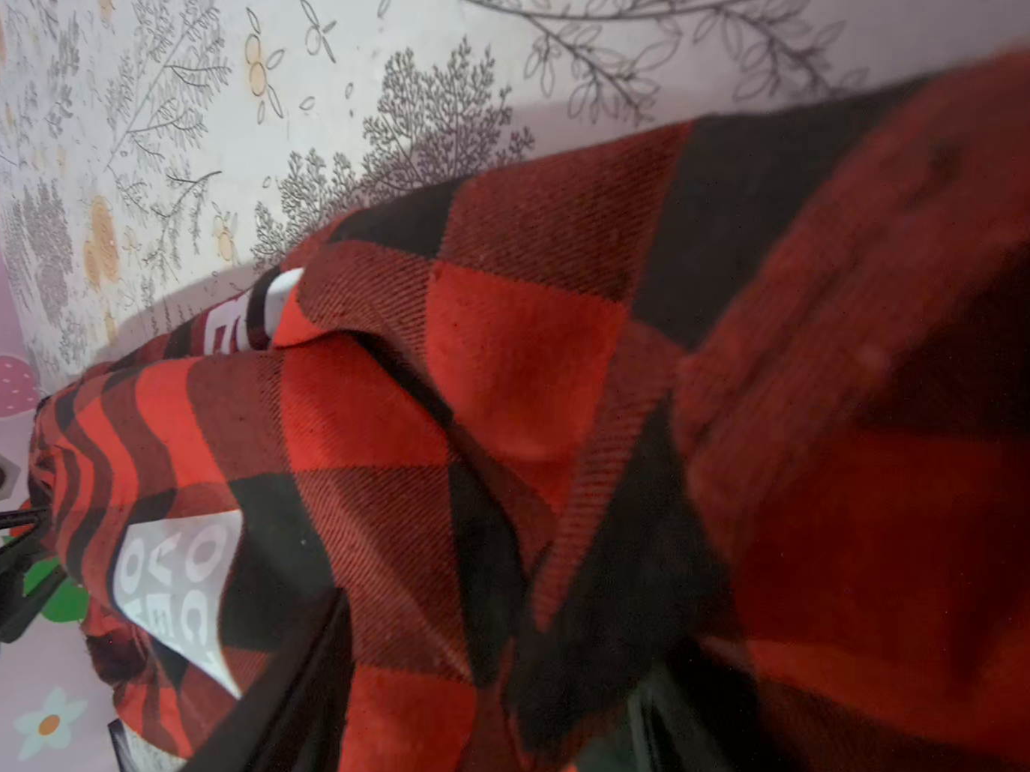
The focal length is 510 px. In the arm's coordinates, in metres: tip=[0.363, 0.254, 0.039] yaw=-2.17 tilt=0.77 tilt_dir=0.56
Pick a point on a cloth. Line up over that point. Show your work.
Cloth: pixel (234, 65)
Going straight down, the gripper lands at: (482, 618)
Offset right in the picture ≈ -0.120 m
Offset up in the picture ≈ 0.115 m
Picture right, in the arm's axes = (cos(yaw), sin(yaw)) = (cos(-2.17), sin(-2.17)) = (-0.564, -0.826)
Picture up, in the arm's axes = (-sin(yaw), cos(yaw)) = (0.826, -0.564)
Move = offset right × picture right + offset up × picture up = -0.120 × (-0.564, -0.826) + 0.115 × (0.826, -0.564) = (0.163, 0.034) m
Goal = tip + move = (0.363, 0.254) + (0.163, 0.034) = (0.526, 0.288) m
Length of the move = √(0.163² + 0.034²) = 0.167 m
Lined up to begin with (within 0.02 m)? 0.167 ≥ 0.02, so no
